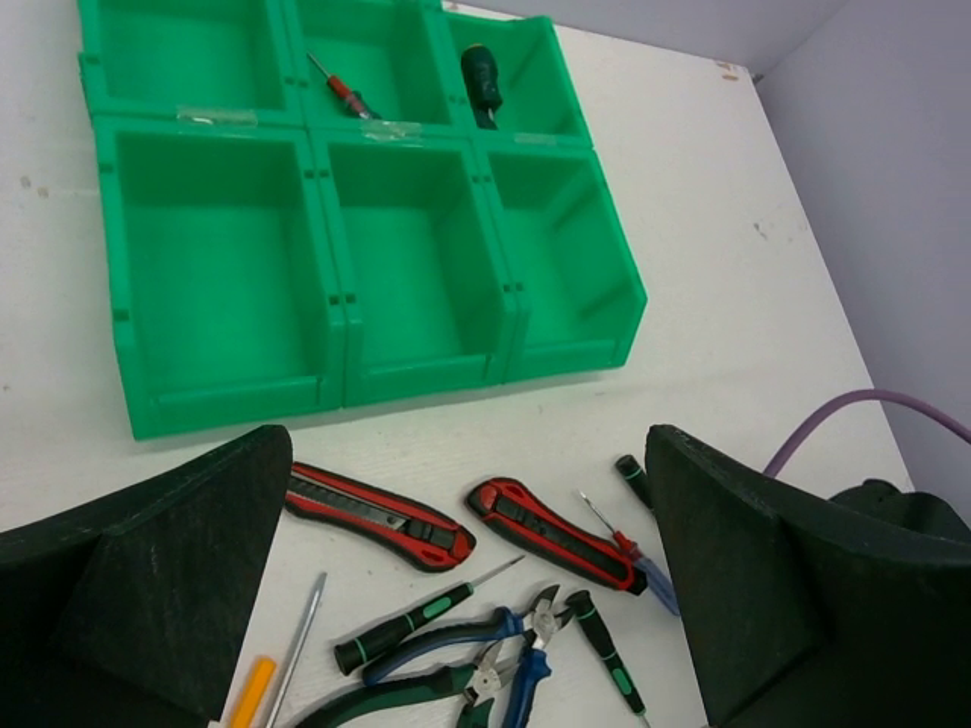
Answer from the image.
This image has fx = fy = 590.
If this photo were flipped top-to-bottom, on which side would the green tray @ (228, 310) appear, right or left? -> left
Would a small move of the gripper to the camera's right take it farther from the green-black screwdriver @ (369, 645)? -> yes
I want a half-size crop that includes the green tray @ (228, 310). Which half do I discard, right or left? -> right
